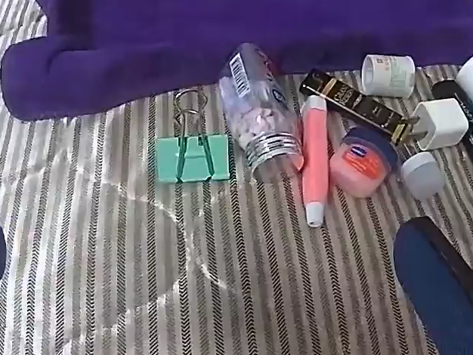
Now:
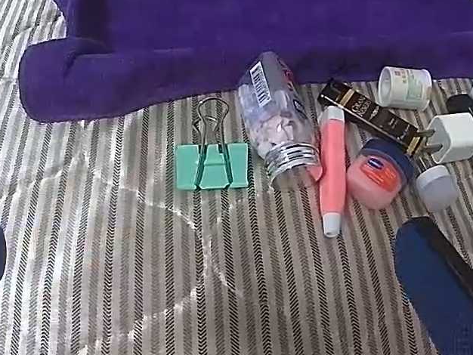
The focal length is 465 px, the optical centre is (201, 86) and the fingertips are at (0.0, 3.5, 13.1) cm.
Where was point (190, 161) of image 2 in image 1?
[171, 154]
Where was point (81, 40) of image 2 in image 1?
[62, 38]
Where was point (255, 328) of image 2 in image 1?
[239, 319]
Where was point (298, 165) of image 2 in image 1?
[279, 155]
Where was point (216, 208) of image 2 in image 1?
[198, 200]
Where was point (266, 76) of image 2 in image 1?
[245, 67]
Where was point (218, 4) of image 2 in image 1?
out of view
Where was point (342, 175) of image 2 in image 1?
[325, 164]
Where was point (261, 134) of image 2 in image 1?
[242, 125]
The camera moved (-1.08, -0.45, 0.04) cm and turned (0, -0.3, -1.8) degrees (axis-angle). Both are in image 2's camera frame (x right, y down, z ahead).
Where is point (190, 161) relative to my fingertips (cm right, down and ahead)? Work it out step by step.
Same point in image 1: (171, 154)
Lens distortion: small
Corrected for the turn = (171, 154) rotated by (0, 0.3, 1.8) degrees = (171, 153)
Shift in x = 171 - 190 = -19 px
Pixels from centre = 171 - 201 = -30 px
Depth = (focal length * move right - pixels from centre * move ahead) / shift = (465 * (-1.08) - (-30) * 0.04) / (-19) = (-502.2 - (-1.2)) / (-19) = -501 / (-19) = 26.4 cm
Right of the camera = (x - centre x) * depth / focal length = (190 - 201) * 26.4 / 465 = -0.6 cm
Down from the camera = (y - centre y) * depth / focal length = (161 - 86) * 26.4 / 465 = 4.3 cm
From the fingertips = (right, down, depth) - fingertips = (-0.6, 4.3, 26.4) - (0.0, 3.5, 13.1) = (-0.6, 0.8, 13.3) cm
Would closing now pinch that exact spot? no
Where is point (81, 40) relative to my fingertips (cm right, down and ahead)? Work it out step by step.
Same point in image 1: (62, 38)
Lens distortion: too large to triangulate
Depth: about 28.0 cm
Right of the camera: about -7.4 cm
Down from the camera: about -2.9 cm
From the fingertips = (right, down, depth) - fingertips = (-7.4, -2.9, 28.0) - (0.0, 3.5, 13.1) = (-7.4, -6.4, 14.9) cm
Would closing now pinch that exact spot? no
